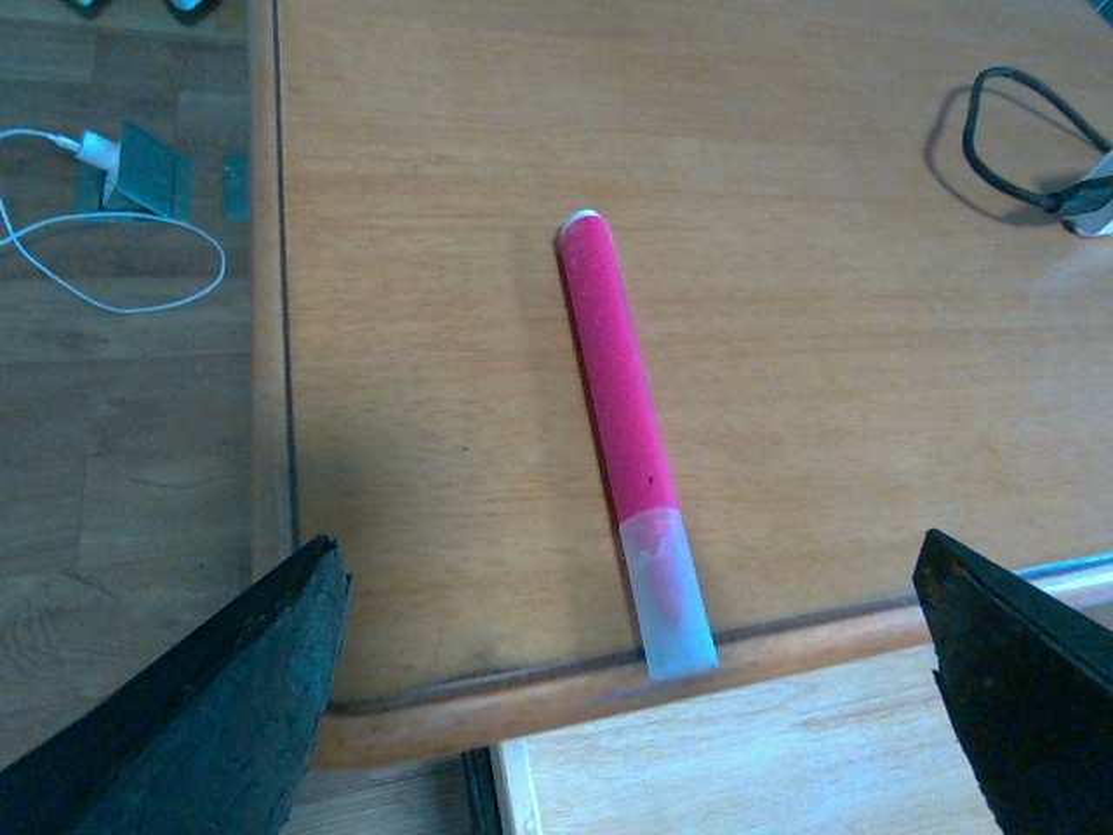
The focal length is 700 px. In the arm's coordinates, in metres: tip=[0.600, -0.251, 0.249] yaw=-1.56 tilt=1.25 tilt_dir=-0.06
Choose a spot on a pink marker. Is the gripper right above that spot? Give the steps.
Pink marker: at (616, 400)
Going straight down, the gripper lands at: (534, 701)
Offset right in the image ~ 0.013 m
Offset up in the image ~ 0.068 m
Image right, in the arm's axes = (cos(yaw), sin(yaw)) = (cos(-1.56), sin(-1.56)) = (0.011, -1.000)
Image up, in the arm's axes = (-sin(yaw), cos(yaw)) = (1.000, 0.011)
Move = offset right * image right + offset up * image up = 0.013 * (0.011, -1.000) + 0.068 * (1.000, 0.011) = (0.068, -0.012) m
New position = tip + move = (0.600, -0.251) + (0.068, -0.012) = (0.668, -0.263) m
Distance to move = sqrt(0.068**2 + (-0.012)**2) = 0.069 m
Lined up (within 0.02 m)? 0.069 >= 0.02, so no
